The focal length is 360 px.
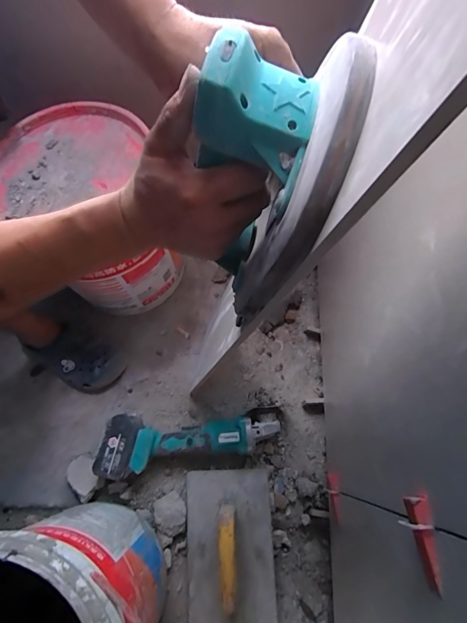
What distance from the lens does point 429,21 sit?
14.3cm

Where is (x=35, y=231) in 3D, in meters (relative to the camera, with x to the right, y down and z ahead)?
(-0.158, -0.063, 0.288)

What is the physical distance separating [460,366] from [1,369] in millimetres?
922

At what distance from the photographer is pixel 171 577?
2.300 ft

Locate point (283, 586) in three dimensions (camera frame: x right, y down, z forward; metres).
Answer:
(0.096, 0.526, 0.692)

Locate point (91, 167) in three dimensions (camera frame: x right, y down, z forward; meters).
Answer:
(-0.250, -0.254, 0.639)

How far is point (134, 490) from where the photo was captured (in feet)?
2.424

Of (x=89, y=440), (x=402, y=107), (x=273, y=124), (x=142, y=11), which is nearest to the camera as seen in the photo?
(x=402, y=107)

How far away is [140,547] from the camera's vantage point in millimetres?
609

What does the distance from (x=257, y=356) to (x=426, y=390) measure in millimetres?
512

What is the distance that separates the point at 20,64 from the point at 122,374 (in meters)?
0.643

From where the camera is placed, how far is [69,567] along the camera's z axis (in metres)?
0.425

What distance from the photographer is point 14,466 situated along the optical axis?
780mm

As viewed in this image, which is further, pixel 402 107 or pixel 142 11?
pixel 142 11

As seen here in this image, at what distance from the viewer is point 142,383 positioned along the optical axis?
2.686 ft

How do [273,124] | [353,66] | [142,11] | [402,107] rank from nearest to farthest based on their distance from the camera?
1. [402,107]
2. [353,66]
3. [273,124]
4. [142,11]

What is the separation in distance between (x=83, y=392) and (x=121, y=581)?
0.408m

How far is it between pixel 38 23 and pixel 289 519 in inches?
41.52

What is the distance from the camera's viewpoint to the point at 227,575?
63.7 centimetres

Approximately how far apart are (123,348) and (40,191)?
0.367m

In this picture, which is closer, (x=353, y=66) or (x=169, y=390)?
(x=353, y=66)

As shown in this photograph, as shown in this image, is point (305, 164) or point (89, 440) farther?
point (89, 440)

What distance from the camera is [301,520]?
0.718m
